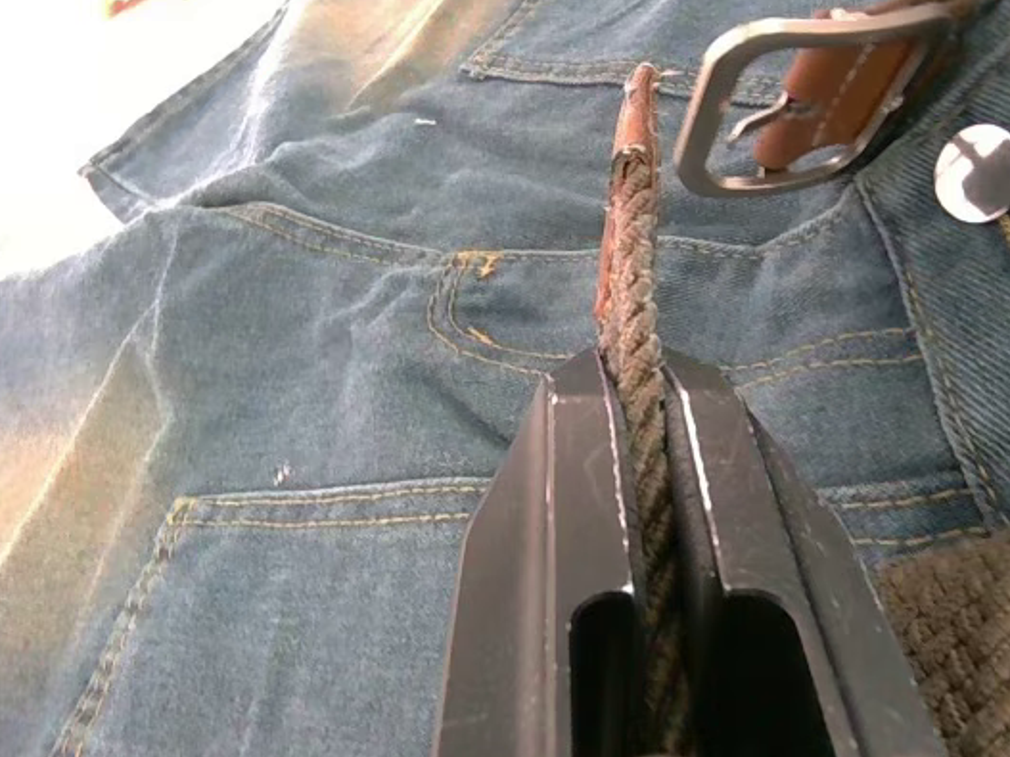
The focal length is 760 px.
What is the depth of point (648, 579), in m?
0.068
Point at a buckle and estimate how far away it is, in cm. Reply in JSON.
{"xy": [924, 25], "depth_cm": 11.7}
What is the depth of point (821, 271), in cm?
16.0
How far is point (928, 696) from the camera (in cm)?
8.4
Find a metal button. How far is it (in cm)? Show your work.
Location: (980, 165)
Edge pixels: (981, 125), (981, 221)
Apparent size = 221 - 125 = 96 px
Physical size ~ 1.5 cm
Distance from the camera = focal length * physical size / apparent size = 760 * 1.5 / 96 = 11.9 cm
